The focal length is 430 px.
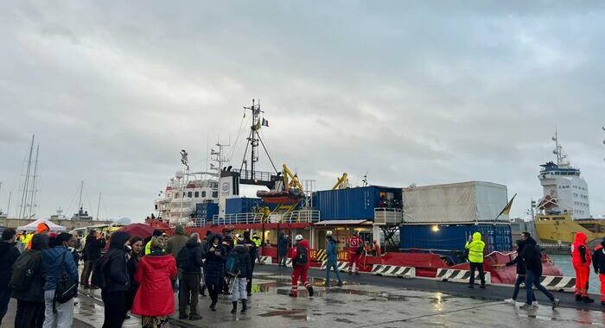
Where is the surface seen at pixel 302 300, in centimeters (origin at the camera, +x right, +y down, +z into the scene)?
(1, 359, 1121)

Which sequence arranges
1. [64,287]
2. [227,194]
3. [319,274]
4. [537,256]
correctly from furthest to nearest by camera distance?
[227,194], [319,274], [537,256], [64,287]

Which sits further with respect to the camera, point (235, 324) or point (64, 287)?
point (235, 324)

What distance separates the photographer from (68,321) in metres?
5.99

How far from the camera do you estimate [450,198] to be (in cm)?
2109

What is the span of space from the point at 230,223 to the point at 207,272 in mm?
24123

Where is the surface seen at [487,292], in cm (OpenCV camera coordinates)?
(560, 387, 1291)

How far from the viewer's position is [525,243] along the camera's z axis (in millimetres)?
10625

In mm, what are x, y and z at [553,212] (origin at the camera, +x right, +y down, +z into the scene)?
(46760, 9095, 79625)

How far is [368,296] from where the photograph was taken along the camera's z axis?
12.1 meters

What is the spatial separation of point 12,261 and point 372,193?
18.8 m

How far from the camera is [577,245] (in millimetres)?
10891

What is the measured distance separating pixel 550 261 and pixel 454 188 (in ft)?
17.0

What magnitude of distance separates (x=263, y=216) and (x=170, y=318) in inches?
853

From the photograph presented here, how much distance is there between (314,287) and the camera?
46.2 ft

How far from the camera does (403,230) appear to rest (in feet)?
76.0

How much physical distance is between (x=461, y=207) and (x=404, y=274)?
5.59 meters

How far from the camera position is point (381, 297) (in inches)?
470

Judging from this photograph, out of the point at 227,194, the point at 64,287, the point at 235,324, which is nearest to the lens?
the point at 64,287

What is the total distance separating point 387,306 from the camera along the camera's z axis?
33.9ft

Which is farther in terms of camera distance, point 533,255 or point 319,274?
point 319,274

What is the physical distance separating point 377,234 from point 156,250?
18.1 m

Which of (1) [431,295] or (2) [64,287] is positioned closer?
(2) [64,287]
